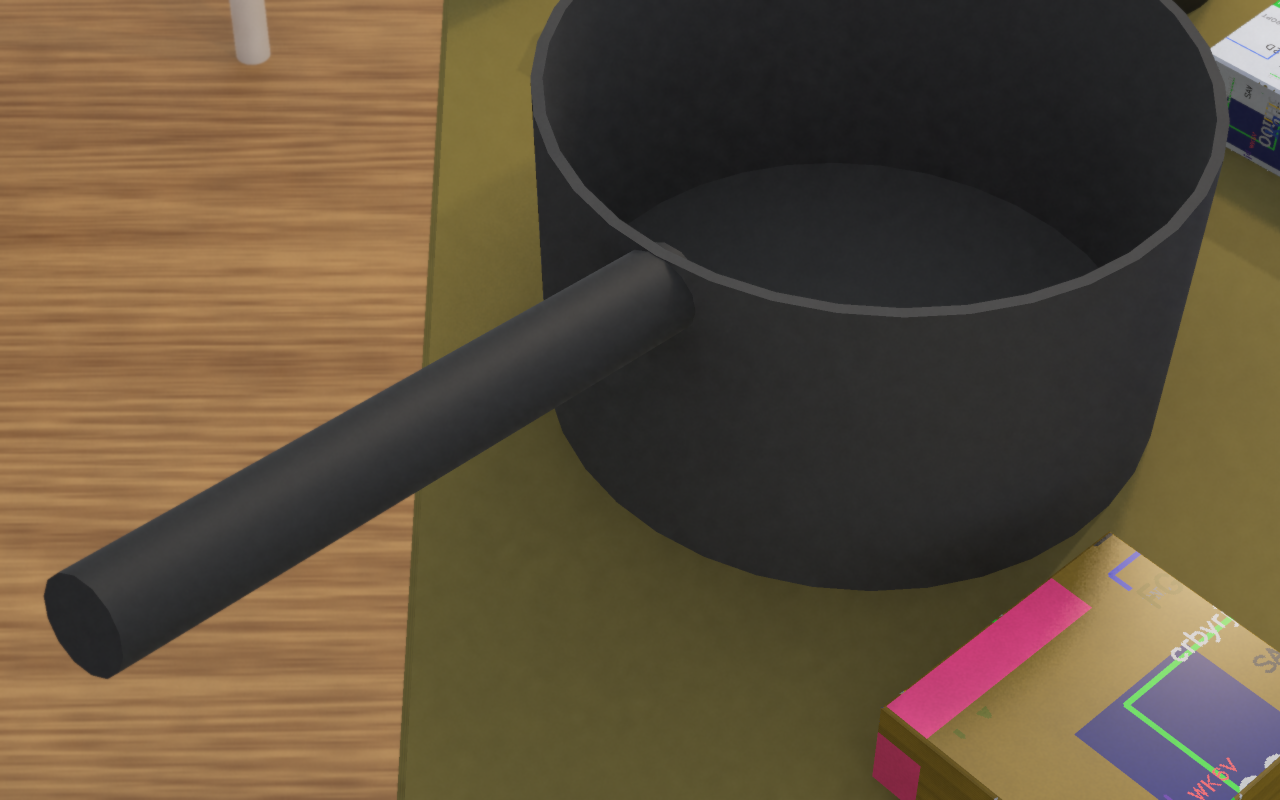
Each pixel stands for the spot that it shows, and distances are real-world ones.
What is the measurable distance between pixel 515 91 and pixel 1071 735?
0.976 ft

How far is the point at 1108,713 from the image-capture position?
0.554 metres

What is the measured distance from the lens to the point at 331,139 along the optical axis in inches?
78.30

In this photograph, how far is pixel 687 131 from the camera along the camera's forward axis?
27.64 inches

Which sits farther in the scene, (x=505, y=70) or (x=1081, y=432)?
(x=505, y=70)

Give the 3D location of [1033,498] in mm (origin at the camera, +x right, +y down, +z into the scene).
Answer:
(96, 24, 604)

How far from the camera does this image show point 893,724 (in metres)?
0.555

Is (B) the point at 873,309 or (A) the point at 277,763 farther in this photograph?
(A) the point at 277,763

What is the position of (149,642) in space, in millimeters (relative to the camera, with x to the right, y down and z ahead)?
(-90, 44, 455)

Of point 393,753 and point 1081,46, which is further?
point 393,753

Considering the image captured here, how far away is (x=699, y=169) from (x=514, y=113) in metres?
0.067

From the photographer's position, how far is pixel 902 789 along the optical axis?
566 millimetres

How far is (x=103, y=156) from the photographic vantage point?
197.1 centimetres

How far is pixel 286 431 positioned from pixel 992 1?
1.141 m

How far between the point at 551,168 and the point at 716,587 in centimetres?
11.3

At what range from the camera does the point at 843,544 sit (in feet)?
1.977

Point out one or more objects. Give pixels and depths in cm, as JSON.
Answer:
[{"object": "pot", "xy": [759, 380], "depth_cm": 56.9}]

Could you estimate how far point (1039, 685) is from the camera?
1.836 ft
